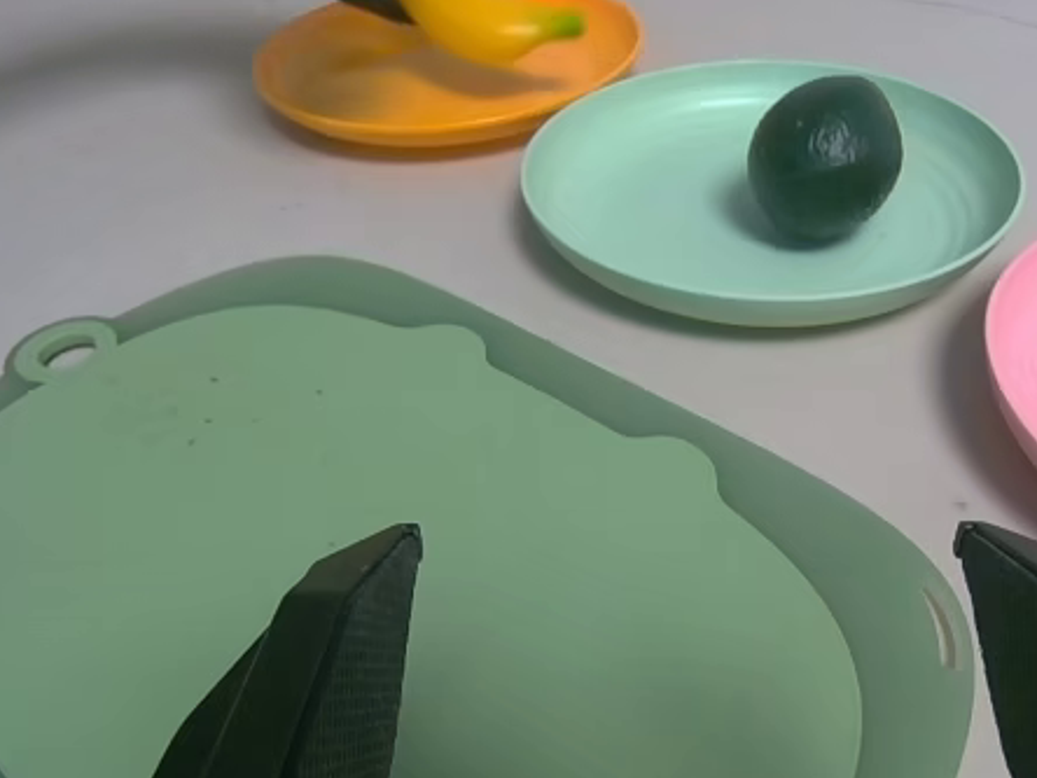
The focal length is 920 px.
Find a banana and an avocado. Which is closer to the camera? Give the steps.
Banana: pixel (472, 17), depth ~ 42.4 cm
Avocado: pixel (825, 146), depth ~ 32.8 cm
Comparison: 32.8 < 42.4
Closer to the camera: avocado
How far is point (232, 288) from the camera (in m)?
0.362
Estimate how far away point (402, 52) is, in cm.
51.1
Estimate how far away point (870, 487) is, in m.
0.277
